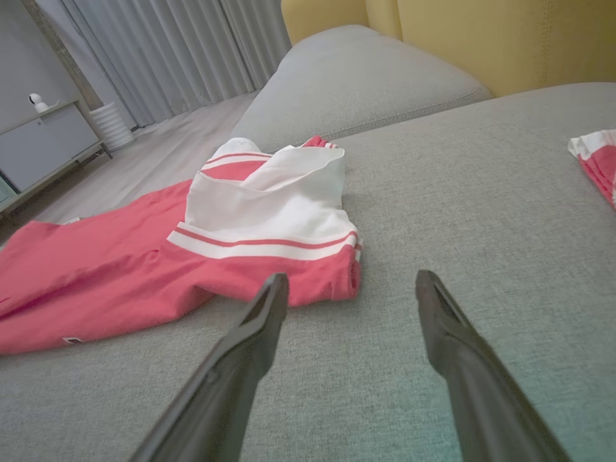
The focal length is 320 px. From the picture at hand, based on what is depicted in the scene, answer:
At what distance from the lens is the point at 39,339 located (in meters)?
0.232

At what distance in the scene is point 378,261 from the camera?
0.622 ft

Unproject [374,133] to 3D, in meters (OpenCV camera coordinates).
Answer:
(0.082, -0.119, 0.390)

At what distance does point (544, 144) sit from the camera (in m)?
0.239

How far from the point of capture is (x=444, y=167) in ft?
0.828

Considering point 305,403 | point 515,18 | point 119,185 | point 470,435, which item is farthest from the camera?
point 119,185

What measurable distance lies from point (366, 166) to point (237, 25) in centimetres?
367.6

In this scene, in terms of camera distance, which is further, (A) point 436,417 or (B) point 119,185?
(B) point 119,185

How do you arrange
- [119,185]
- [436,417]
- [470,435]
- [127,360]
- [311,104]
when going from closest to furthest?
[470,435]
[436,417]
[127,360]
[311,104]
[119,185]

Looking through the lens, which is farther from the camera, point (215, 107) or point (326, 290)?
point (215, 107)

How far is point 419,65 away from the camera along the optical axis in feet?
2.256

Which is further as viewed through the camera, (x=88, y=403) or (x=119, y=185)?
(x=119, y=185)

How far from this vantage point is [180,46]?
3.462m

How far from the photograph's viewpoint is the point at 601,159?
0.182 metres

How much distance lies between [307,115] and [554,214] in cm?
52.5

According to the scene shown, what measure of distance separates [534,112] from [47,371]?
457 millimetres

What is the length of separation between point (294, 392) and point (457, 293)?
3.75 inches

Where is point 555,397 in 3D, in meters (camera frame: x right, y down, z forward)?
(0.097, 0.065, 0.107)

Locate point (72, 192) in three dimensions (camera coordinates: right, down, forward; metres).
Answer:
(-1.615, -0.257, 2.385)

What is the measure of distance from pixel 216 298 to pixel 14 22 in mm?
3857

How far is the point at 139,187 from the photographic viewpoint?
1.968 m

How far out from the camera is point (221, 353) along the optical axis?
0.075 m

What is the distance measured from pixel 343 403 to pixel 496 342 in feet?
0.245
